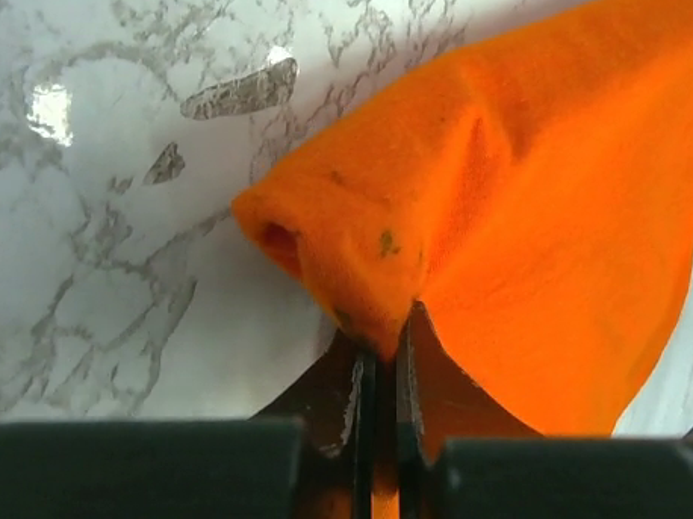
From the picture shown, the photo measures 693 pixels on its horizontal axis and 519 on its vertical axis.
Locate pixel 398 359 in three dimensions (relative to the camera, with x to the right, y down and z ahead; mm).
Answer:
(9, 17, 104)

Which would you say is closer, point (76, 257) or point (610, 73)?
point (76, 257)

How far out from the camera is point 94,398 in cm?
11.9

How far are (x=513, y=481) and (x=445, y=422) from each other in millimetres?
45

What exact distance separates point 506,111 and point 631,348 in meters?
0.159

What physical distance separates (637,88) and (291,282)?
0.403 ft

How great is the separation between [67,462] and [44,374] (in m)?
0.086

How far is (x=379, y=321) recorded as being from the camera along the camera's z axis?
12.2cm

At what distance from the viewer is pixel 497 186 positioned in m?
0.156

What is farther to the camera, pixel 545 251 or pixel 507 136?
pixel 545 251

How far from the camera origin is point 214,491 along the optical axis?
0.107 ft

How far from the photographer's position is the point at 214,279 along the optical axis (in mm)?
128

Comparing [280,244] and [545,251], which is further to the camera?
[545,251]

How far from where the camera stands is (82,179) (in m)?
0.103

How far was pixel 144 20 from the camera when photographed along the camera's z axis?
0.331 feet

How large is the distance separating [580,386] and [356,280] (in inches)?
6.31

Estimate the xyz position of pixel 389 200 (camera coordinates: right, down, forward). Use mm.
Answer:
(9, -12, 125)

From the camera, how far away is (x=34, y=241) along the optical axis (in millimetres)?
102

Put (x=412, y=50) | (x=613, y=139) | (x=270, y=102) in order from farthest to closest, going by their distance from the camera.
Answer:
(x=613, y=139)
(x=412, y=50)
(x=270, y=102)

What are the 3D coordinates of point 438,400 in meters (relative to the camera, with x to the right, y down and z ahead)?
(0.013, 0.020, 0.085)

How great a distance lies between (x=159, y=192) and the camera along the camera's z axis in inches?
4.46

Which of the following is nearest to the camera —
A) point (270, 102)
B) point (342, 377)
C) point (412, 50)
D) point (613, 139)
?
point (342, 377)

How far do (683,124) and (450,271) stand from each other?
0.129 metres
